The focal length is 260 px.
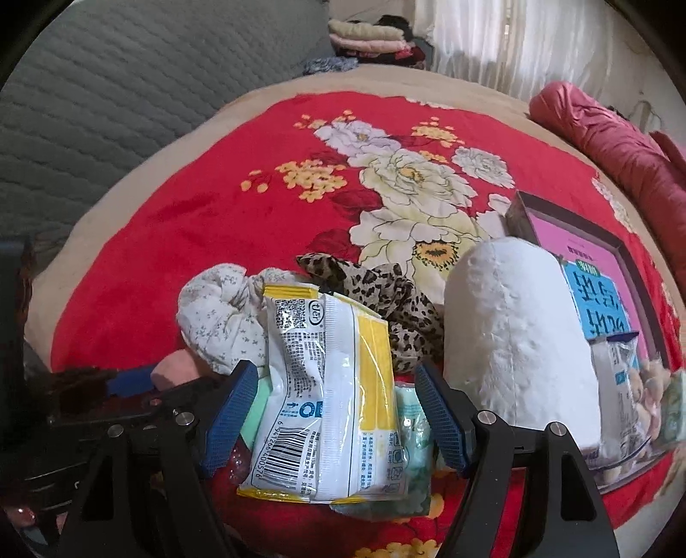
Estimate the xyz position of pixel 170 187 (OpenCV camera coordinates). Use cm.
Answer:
(-23.1, -14.6, 29.0)

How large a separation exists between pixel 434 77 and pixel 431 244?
1.411 metres

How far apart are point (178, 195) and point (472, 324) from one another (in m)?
0.344

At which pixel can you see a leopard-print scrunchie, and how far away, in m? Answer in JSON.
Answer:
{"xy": [386, 301], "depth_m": 0.165}

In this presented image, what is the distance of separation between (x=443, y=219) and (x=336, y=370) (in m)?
0.197

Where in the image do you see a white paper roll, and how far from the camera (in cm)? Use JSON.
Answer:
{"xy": [515, 344], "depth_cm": 9.5}

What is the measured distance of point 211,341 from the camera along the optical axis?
130 mm

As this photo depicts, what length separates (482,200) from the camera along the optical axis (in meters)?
0.272

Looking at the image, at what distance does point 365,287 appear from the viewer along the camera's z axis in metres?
0.155

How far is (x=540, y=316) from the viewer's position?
99 millimetres

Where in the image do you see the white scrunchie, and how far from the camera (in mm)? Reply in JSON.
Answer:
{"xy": [223, 318], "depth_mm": 141}

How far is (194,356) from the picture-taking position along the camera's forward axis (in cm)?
14.2

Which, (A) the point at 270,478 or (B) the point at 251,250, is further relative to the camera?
(B) the point at 251,250

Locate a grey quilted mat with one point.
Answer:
(107,107)

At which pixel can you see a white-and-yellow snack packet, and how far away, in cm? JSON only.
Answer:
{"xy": [330, 408], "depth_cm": 10.6}

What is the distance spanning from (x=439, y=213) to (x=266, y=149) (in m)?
0.263

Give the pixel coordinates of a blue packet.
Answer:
[600,301]

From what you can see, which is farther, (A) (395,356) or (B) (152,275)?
(B) (152,275)

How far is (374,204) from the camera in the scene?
256mm

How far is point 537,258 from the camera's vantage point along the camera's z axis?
0.399 ft

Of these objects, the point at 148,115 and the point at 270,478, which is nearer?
the point at 270,478

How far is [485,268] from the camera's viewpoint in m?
0.129

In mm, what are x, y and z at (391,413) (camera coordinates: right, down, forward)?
(24, 54, 109)
